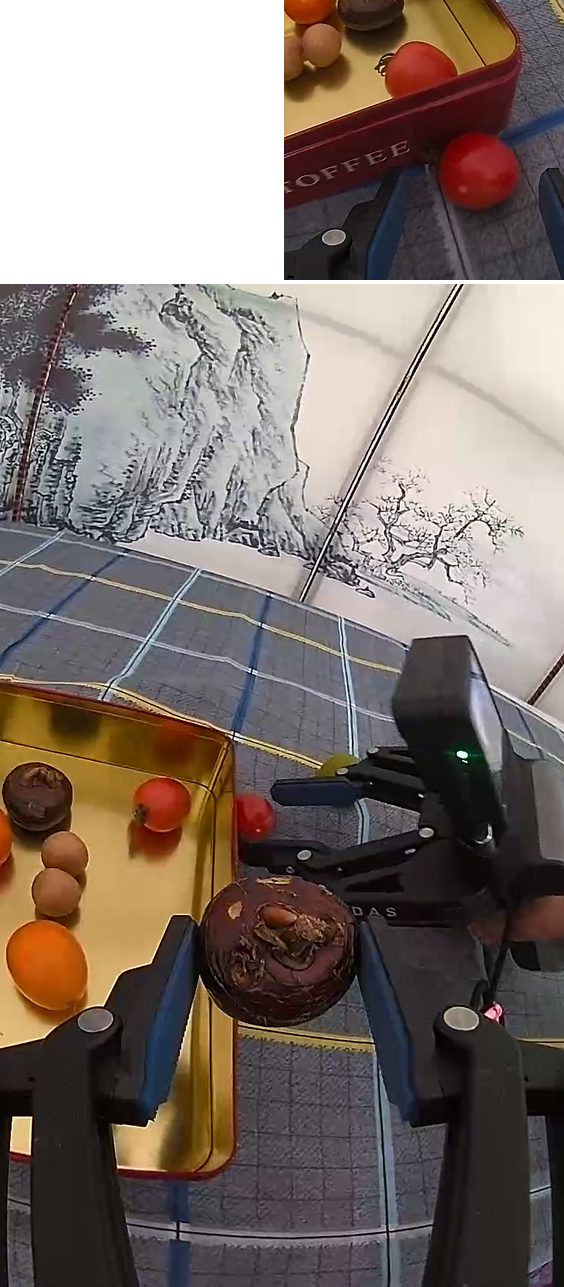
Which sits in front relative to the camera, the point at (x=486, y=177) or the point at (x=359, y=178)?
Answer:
point at (x=486, y=177)
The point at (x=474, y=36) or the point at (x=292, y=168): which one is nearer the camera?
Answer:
point at (x=292, y=168)
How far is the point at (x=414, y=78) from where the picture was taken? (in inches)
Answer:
5.7
